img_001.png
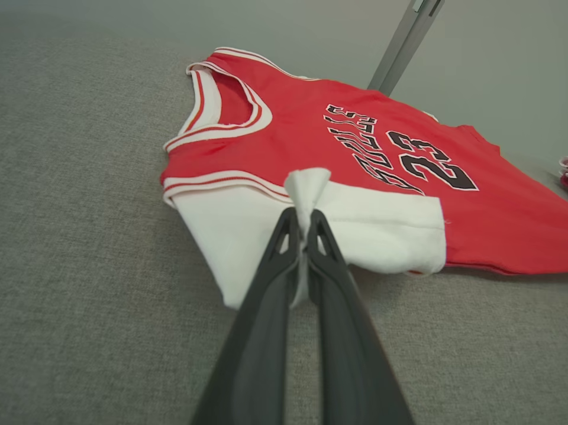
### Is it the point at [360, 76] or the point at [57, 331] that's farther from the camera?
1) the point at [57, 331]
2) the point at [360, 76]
2

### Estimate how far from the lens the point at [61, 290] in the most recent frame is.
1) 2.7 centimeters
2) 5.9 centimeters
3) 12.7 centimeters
3

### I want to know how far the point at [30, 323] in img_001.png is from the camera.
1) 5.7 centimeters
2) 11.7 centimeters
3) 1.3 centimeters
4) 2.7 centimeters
2

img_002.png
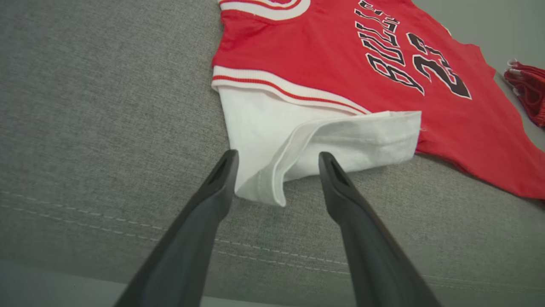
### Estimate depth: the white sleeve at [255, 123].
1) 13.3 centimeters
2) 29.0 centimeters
1

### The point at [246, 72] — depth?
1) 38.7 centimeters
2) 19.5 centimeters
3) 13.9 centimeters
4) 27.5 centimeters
3

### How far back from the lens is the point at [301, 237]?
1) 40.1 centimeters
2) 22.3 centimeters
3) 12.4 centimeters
3

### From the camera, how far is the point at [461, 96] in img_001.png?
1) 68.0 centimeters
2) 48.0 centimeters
1

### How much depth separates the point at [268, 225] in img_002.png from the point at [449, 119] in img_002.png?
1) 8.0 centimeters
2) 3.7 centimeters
1

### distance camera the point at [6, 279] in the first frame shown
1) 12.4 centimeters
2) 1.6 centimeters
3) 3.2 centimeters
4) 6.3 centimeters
1

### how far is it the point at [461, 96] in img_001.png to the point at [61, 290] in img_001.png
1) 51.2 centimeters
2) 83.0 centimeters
2

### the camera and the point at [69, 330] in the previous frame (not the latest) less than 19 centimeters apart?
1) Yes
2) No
1

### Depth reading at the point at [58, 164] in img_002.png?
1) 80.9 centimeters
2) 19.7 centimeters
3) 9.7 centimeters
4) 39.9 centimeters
3

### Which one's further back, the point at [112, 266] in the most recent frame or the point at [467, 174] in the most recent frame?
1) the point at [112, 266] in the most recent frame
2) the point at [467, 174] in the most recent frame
2

